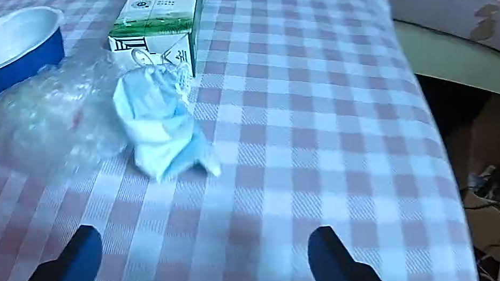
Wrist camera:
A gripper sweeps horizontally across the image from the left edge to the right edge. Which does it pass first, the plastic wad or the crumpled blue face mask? the plastic wad
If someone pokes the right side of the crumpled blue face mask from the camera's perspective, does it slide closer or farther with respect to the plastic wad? closer
